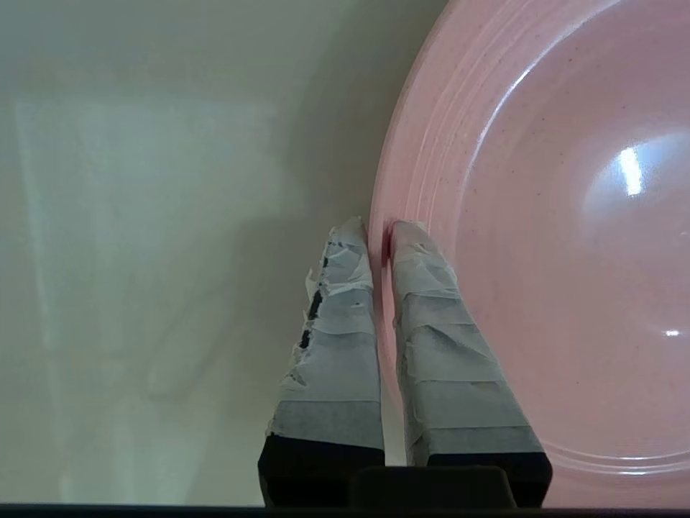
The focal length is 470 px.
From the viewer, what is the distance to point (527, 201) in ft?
0.566

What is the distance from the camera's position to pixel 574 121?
0.166 m

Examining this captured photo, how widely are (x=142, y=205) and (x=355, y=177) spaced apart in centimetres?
6.5

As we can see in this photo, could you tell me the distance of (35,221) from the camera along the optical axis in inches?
5.48

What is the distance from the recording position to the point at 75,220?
140mm

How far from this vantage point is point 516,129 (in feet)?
0.529

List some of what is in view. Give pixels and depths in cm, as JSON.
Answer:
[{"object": "plate", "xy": [599, 251], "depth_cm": 18.0}]

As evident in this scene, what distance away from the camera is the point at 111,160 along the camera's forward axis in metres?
0.138

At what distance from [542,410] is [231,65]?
0.164 m

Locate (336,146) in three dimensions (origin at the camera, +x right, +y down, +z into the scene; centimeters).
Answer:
(-0.3, -3.4, 14.3)

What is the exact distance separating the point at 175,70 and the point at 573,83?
12.9 centimetres

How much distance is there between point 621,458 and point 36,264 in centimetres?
22.5

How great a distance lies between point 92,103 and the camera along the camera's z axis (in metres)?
0.134

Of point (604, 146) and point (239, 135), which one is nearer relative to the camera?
point (239, 135)

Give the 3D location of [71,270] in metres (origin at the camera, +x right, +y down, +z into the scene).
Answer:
(-0.084, 0.004, 0.143)

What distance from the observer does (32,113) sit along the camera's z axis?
0.436 feet

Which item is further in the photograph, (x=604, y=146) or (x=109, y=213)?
(x=604, y=146)
